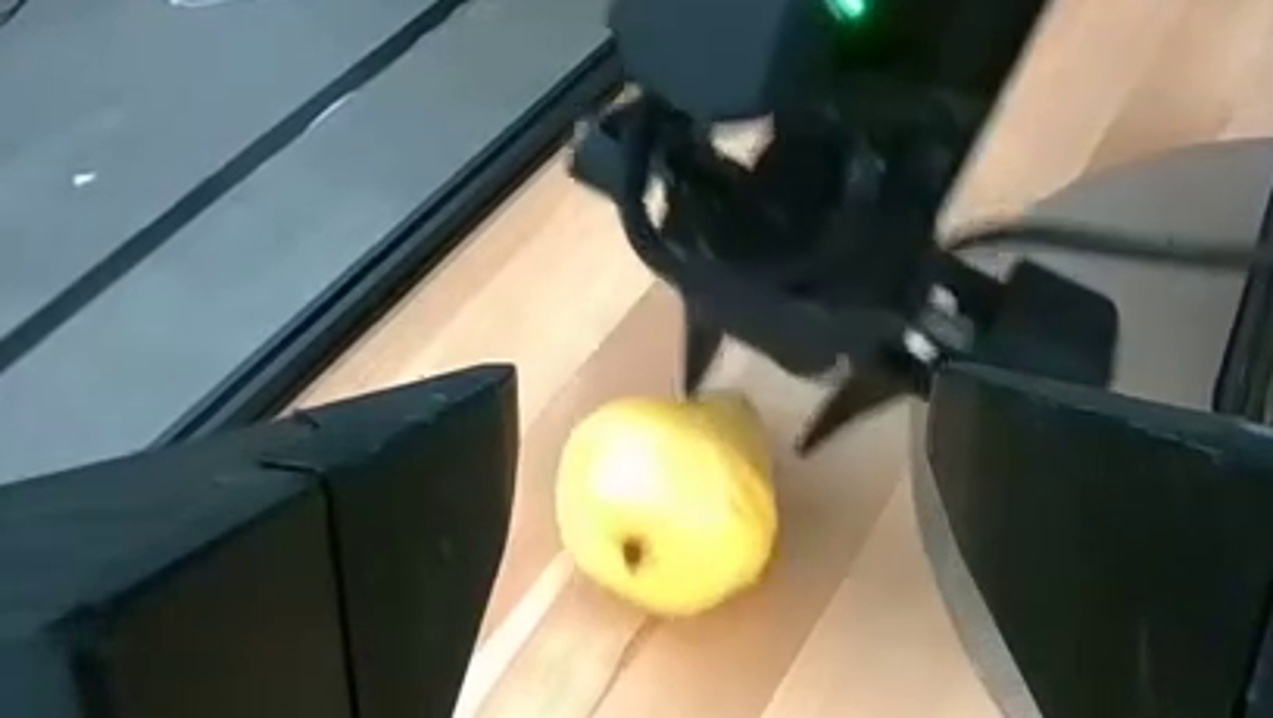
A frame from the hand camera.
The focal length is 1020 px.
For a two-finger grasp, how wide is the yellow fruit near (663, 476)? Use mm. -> 81 mm
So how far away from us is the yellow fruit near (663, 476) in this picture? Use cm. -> 35.8 cm
